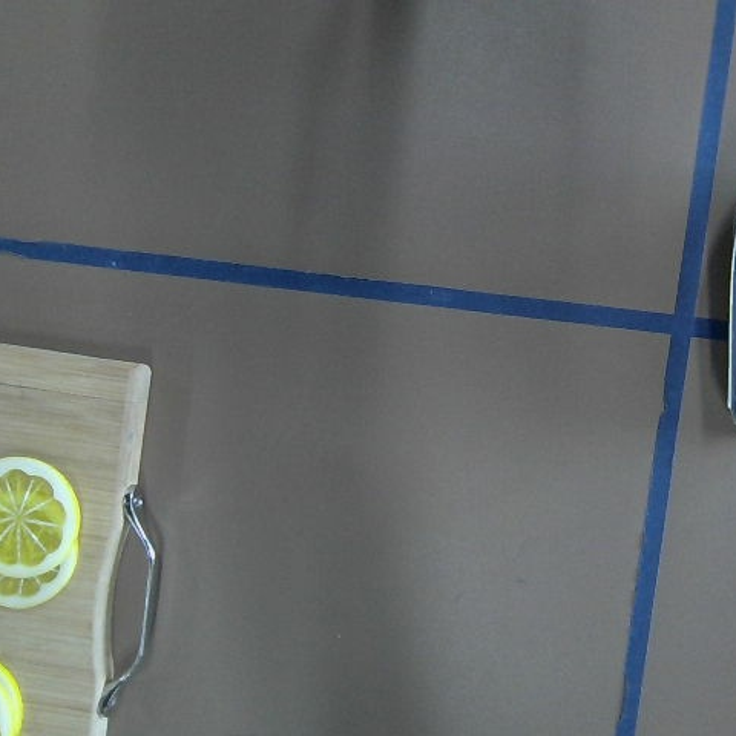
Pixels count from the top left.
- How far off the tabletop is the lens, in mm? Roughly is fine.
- 359 millimeters
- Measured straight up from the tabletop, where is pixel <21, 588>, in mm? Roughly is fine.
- 22 millimeters
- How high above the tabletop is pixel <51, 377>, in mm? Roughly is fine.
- 16 millimeters
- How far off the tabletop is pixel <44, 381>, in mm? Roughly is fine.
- 16 millimeters
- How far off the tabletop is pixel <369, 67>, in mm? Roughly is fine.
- 0 millimeters
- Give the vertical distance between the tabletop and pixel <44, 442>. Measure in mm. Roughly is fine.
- 18 millimeters
